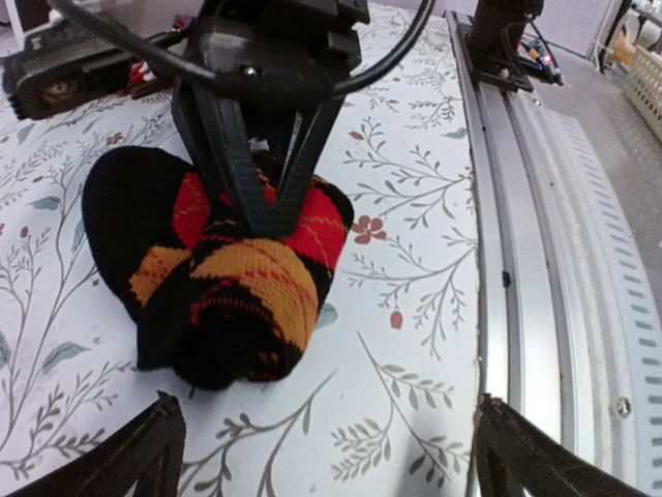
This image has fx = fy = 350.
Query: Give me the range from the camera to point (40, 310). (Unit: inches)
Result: 5.1 inches
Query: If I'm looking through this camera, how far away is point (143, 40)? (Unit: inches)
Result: 2.6 inches
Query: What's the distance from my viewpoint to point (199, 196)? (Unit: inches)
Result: 5.8 inches
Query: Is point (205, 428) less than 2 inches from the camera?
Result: no
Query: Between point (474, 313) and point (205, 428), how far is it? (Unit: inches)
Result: 4.7 inches
